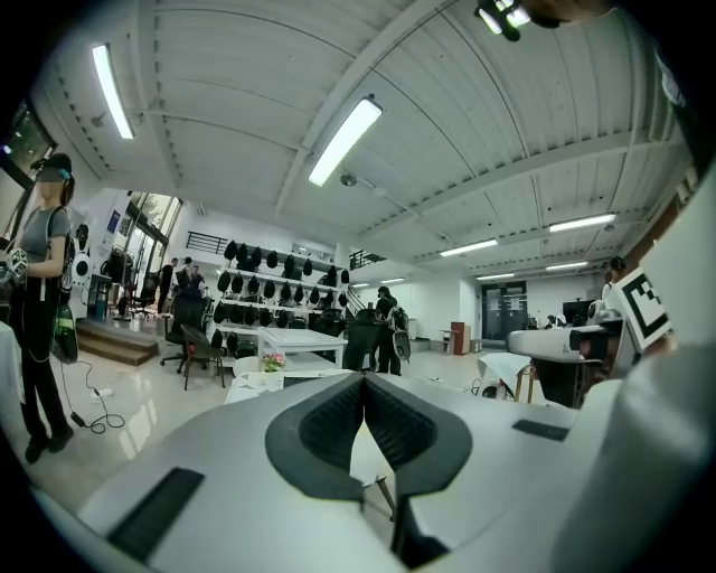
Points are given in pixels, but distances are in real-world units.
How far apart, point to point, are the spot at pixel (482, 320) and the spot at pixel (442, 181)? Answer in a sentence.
In the real scene, the spot at pixel (482, 320) and the spot at pixel (442, 181) are separated by 5.27 m, point to point.
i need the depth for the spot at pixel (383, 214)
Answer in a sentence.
From the viewpoint of this photo, the spot at pixel (383, 214) is 2.90 m away.
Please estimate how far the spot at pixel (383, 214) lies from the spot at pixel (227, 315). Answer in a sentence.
The vector from the spot at pixel (383, 214) to the spot at pixel (227, 315) has a length of 2.91 m.
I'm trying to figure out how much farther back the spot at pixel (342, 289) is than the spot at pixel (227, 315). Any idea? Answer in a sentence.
The spot at pixel (342, 289) is farther from the camera than the spot at pixel (227, 315) by 1.12 m.
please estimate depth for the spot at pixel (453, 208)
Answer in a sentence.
In camera coordinates, the spot at pixel (453, 208) has a depth of 2.45 m.
